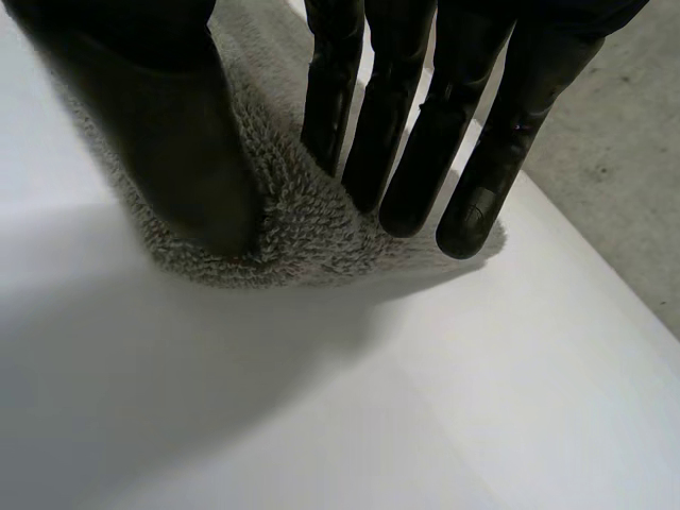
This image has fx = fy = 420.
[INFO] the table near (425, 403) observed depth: 23.9 cm
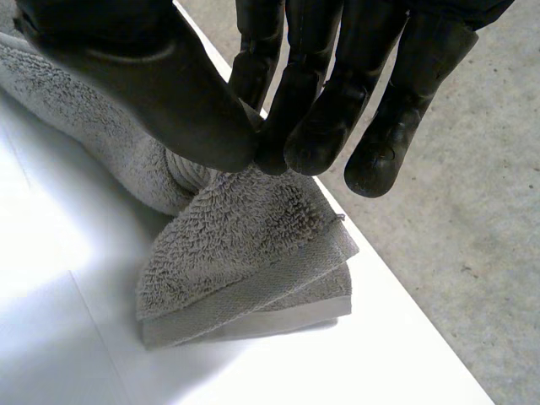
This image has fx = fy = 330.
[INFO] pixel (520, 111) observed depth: 51.8 cm
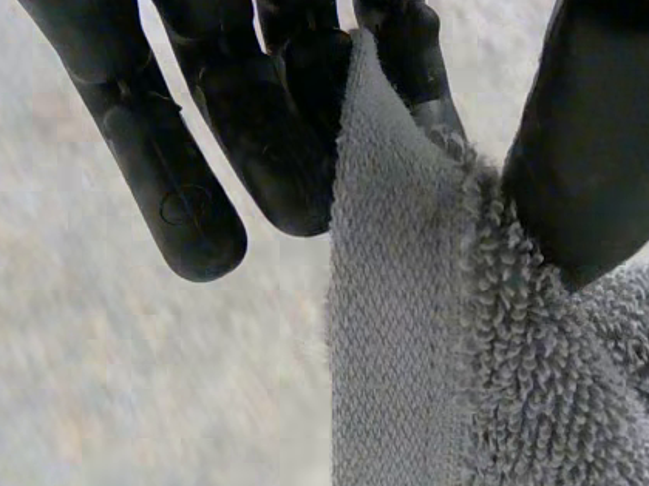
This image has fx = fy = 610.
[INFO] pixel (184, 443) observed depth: 52.5 cm
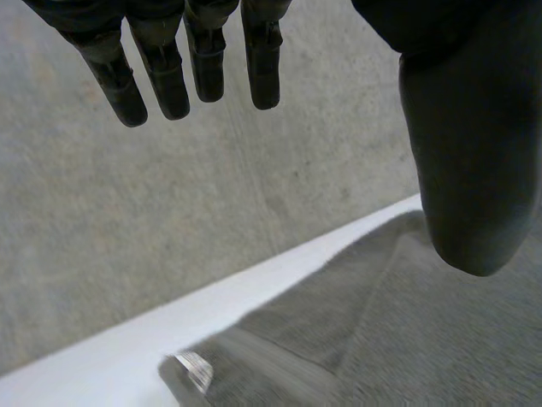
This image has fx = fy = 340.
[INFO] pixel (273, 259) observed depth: 70.3 cm
